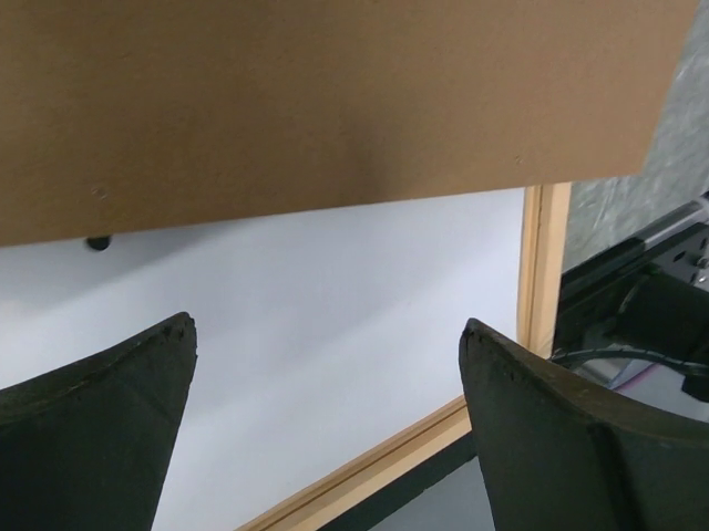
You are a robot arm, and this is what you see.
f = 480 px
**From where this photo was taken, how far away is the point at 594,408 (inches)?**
3.1 in

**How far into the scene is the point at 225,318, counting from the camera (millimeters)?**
205 mm

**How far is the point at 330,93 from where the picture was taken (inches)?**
6.5 in

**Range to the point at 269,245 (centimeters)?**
20.2 cm

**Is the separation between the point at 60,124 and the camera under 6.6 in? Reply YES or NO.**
YES

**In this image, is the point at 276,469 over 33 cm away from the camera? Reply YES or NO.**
NO

